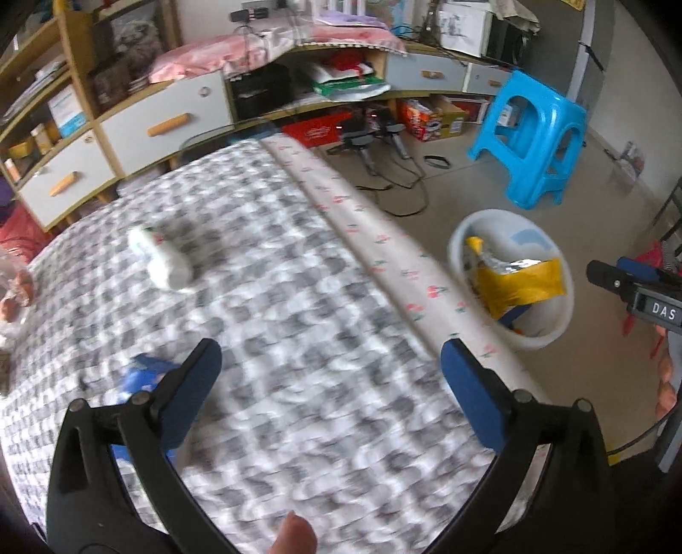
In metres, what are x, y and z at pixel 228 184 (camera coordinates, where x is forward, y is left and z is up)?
(0.314, 0.134, 0.110)

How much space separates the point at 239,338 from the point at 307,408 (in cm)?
8.0

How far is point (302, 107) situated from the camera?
0.719 meters

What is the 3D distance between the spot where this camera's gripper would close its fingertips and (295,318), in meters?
0.088

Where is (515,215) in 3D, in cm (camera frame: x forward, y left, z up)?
(28.9, -25.4, 7.2)

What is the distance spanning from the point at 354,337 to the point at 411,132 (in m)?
1.063

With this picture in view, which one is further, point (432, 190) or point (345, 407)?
point (432, 190)

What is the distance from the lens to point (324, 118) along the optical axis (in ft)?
2.724

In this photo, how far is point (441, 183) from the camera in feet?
2.663

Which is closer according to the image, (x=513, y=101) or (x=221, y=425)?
(x=221, y=425)

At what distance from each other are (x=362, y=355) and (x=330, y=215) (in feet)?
0.518

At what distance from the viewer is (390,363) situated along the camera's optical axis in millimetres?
190

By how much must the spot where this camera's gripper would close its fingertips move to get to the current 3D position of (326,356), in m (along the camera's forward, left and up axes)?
(0.064, 0.002, -0.033)

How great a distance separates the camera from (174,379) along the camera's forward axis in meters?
0.072

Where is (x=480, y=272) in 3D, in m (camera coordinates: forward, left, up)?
(0.297, -0.193, -0.006)

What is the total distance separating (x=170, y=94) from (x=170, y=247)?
568 mm

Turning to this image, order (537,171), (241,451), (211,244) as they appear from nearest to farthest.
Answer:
(241,451)
(211,244)
(537,171)

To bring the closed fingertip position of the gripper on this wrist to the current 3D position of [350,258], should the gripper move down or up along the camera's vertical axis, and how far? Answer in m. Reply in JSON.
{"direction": "up", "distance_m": 0.045}

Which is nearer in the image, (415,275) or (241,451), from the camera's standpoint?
(241,451)

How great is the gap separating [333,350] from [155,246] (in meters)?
0.192

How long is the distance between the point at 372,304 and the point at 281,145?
0.293 metres

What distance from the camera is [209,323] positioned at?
0.211 metres

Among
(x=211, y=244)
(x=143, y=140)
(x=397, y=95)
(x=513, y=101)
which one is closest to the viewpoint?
(x=211, y=244)

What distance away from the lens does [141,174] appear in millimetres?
623

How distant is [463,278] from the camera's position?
246mm

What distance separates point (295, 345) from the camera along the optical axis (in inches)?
7.87

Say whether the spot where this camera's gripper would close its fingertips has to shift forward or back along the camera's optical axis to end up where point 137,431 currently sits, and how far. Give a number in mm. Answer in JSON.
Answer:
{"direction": "back", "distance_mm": 85}
